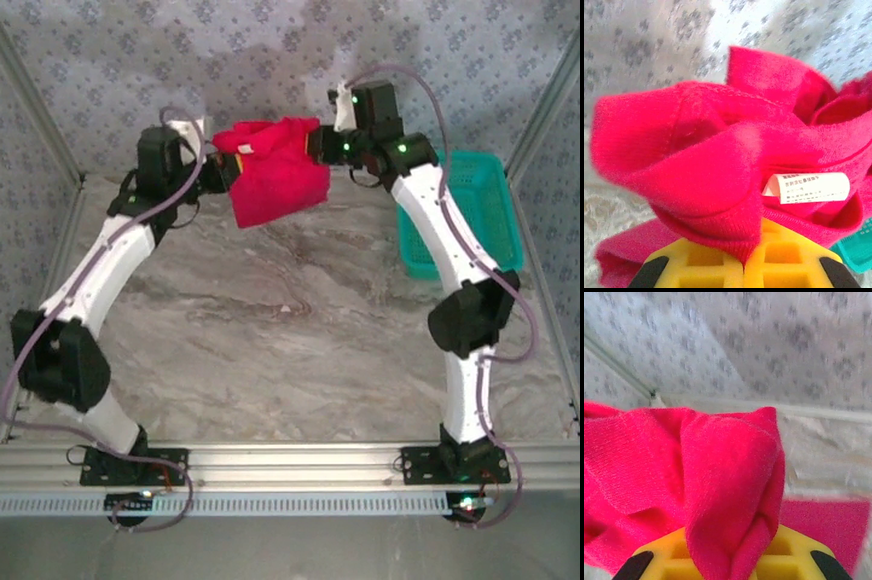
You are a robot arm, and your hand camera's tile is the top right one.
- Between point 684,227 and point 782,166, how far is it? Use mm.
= 37
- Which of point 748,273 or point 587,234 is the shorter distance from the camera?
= point 748,273
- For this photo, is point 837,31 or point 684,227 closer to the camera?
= point 684,227
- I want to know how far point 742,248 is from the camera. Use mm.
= 64
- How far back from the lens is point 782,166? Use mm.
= 79
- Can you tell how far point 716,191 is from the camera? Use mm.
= 60
